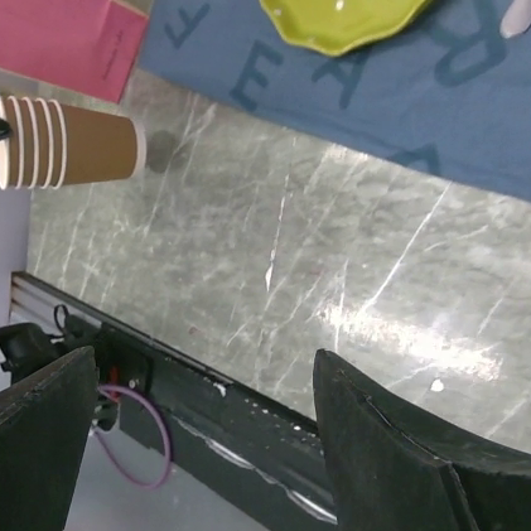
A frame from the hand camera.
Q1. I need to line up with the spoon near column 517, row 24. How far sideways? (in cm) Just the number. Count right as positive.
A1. 19.4

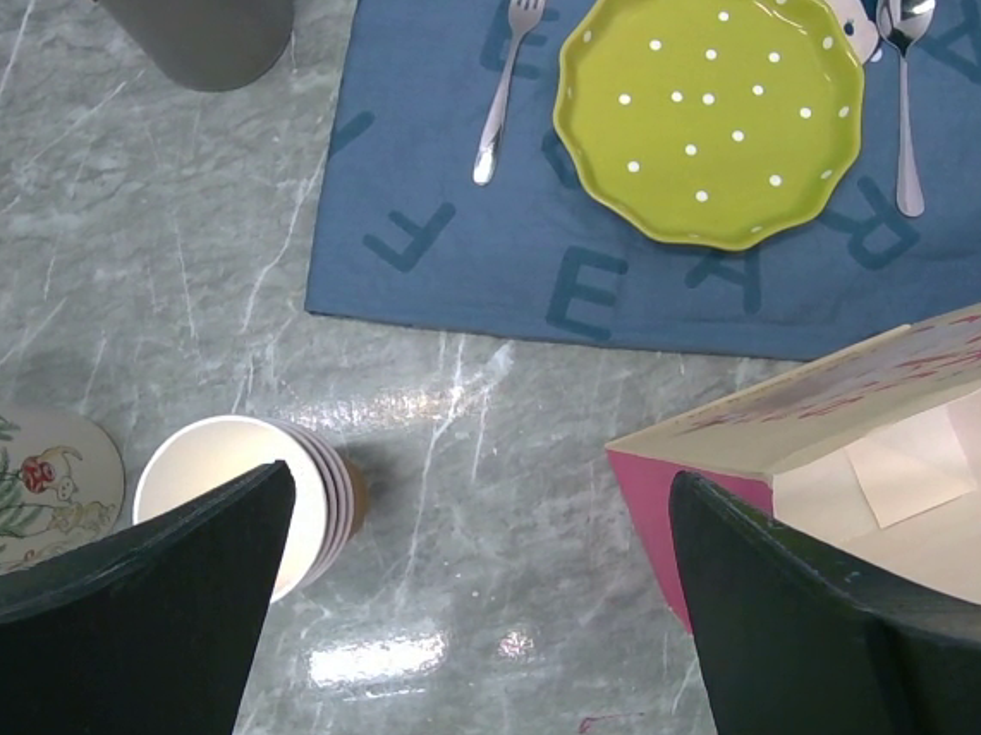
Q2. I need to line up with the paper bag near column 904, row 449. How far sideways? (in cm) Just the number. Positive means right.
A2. 25.5

